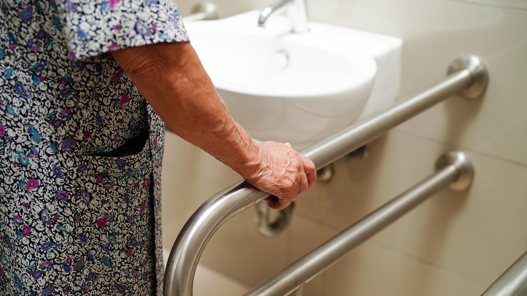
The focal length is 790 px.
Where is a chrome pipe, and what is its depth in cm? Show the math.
Location: (366, 228)
Opposite edges: (245, 294), (467, 160)
Span in the image = √((467 - 245)² + (294 - 160)²) = 259 px
Actual span ≈ 46.4 cm
Distance from the camera = focal length · actual span / span in the image = 790 · 46.4 / 259 = 141.5 cm
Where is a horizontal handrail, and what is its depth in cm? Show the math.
Location: (321, 156)
Opposite edges: (166, 266), (479, 61)
Span in the image = √((479 - 166)² + (266 - 61)²) = 374 px
Actual span ≈ 57.1 cm
Distance from the camera = focal length · actual span / span in the image = 790 · 57.1 / 374 = 120.6 cm
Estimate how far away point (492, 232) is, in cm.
165.2
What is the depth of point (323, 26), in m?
1.712
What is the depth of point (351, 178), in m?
1.830
